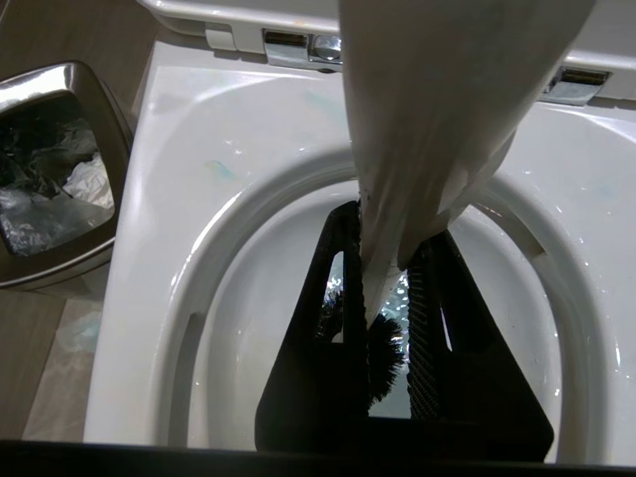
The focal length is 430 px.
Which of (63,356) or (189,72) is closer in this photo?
(189,72)

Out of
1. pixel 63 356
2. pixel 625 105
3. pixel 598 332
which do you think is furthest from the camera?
pixel 63 356

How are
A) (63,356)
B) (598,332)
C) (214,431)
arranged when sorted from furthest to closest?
(63,356) > (214,431) > (598,332)

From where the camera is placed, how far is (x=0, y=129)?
0.480m

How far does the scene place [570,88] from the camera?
0.280 m

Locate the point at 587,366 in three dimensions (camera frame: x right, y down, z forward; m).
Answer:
(0.181, 0.086, 0.277)

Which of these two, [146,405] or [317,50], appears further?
[317,50]

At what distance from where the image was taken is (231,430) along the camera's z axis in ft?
1.147

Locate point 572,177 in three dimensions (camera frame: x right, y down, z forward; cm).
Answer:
(17.4, -4.2, 28.3)

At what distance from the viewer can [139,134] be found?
0.305 m

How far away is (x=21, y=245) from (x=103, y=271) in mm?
80

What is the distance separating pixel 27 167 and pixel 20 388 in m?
0.336

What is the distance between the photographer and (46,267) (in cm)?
41.5

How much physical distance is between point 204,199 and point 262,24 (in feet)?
0.392

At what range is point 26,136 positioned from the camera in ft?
1.651

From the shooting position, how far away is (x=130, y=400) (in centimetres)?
26.8

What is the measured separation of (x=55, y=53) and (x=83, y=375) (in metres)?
0.475

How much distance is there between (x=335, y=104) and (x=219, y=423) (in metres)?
0.260

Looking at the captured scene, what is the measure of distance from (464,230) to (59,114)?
1.500 ft

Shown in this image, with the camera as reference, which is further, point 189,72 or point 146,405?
point 189,72

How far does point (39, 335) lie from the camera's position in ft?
2.162

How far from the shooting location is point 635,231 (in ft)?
0.892

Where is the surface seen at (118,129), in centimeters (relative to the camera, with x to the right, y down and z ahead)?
(-20.3, -11.2, 44.6)
